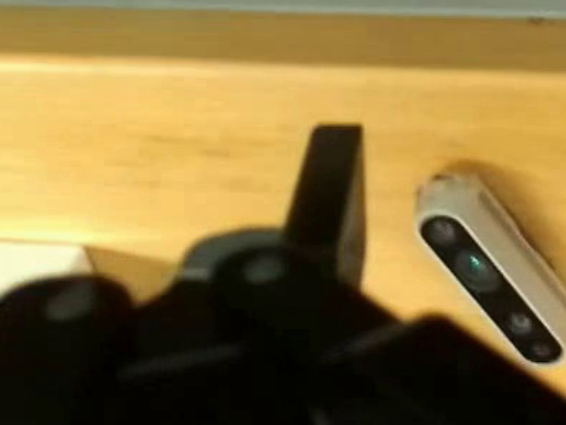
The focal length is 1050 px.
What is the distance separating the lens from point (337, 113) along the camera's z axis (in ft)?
1.168

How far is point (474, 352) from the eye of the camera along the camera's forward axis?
0.305ft

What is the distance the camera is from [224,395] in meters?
0.120

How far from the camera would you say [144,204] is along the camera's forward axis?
16.12 inches

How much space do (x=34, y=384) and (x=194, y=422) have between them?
2.4cm

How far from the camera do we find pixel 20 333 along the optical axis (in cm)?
10.8

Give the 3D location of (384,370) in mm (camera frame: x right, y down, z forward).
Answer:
(9, 14, 92)

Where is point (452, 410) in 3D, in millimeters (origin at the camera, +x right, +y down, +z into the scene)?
(14, 16, 86)

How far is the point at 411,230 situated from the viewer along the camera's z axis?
1.251ft

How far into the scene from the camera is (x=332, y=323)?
10.4 cm

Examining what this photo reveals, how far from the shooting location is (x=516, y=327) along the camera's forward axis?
0.369 metres

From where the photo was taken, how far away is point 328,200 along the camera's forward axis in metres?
0.134

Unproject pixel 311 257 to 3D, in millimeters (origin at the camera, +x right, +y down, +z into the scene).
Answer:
(3, 5, 121)
